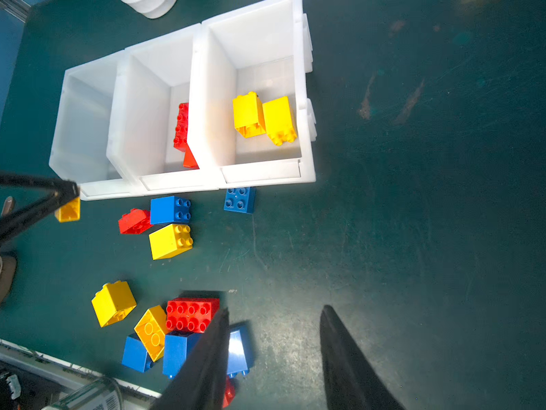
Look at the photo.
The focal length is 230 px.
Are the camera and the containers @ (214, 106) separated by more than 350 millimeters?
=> No.
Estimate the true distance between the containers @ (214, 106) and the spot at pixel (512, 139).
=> 312 millimeters.
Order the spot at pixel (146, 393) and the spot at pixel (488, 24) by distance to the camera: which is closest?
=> The spot at pixel (488, 24).
